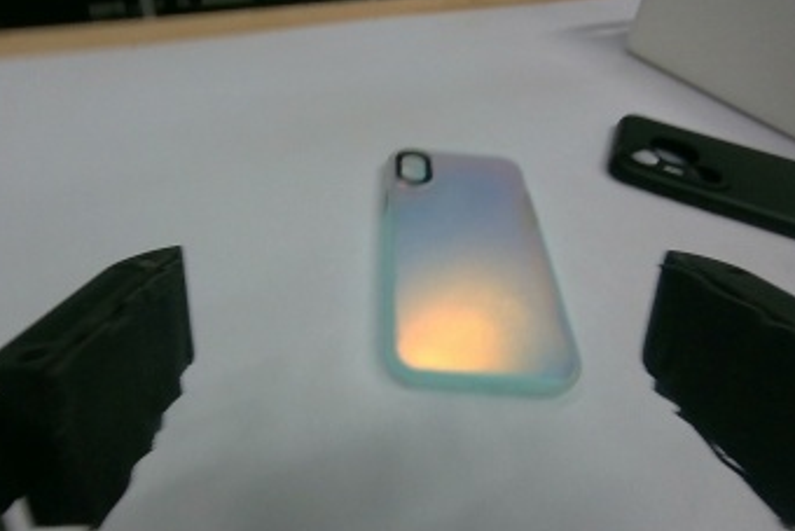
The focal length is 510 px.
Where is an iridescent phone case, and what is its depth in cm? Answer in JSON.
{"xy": [475, 335], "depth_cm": 20.8}
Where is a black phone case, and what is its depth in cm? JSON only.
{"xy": [782, 195], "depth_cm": 28.7}
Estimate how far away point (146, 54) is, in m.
0.358
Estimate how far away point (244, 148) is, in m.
0.288
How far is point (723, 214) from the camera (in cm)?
28.2
